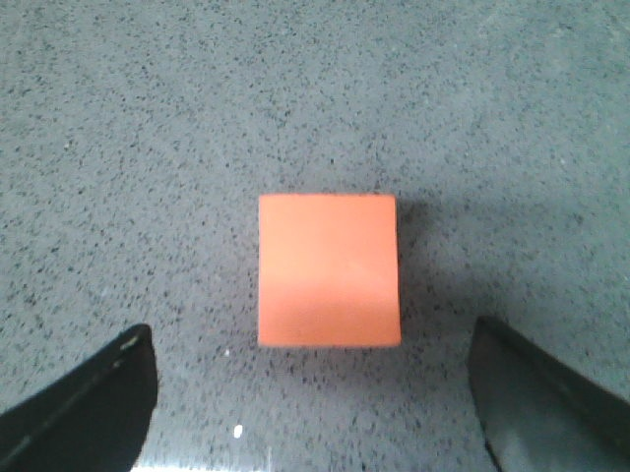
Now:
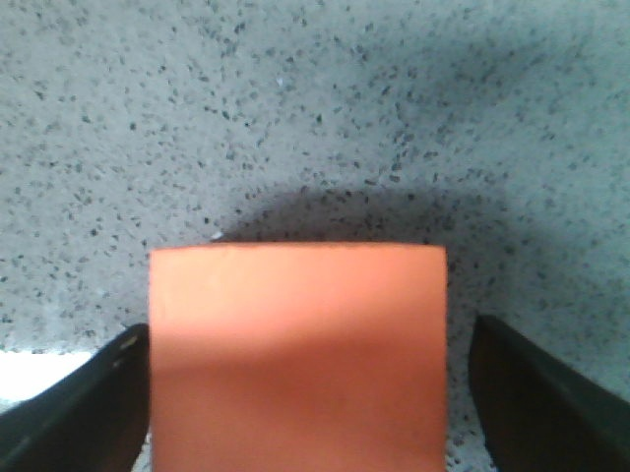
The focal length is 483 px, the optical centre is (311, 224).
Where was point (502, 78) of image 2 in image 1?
[436, 140]
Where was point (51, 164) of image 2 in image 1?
[180, 186]
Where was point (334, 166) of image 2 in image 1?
[341, 187]
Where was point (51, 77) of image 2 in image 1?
[182, 140]
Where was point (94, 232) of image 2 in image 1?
[203, 223]
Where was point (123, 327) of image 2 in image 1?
[218, 278]
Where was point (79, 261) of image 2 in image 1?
[194, 239]
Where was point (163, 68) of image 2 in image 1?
[244, 135]
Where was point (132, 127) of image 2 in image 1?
[226, 166]
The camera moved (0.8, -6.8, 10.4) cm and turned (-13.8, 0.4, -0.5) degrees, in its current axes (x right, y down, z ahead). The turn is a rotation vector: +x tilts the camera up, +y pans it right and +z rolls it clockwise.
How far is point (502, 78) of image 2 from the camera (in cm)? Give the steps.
In image 1: (436, 140)
Lens distortion: small
Without the rotation = (436, 140) rotated by (13.8, -0.4, 0.5) degrees = (443, 14)
Parallax in y = 14 - 78 = -64 px
Pixels from centre = 14 - 224 = -210 px
Depth = (focal length * move down - pixels from centre * move ahead) / parallax = (483 * (-6.8) - (-210) * 10.4) / (-64) = (-3284.4 - (-2184)) / (-64) = -1100.4 / (-64) = 17.2 cm
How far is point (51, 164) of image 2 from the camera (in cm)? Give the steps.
In image 1: (180, 186)
Lens distortion: small
Without the rotation = (180, 186) rotated by (13.8, -0.4, 0.5) degrees = (171, 63)
Parallax in x = 171 - 51 = 120 px
Pixels from centre = 171 - 311 = -140 px
Depth = (focal length * move right - pixels from centre * move ahead) / parallax = (483 * 0.8 - (-140) * 10.4) / 120 = (386.4 - (-1456)) / 120 = 1842.4 / 120 = 15.4 cm
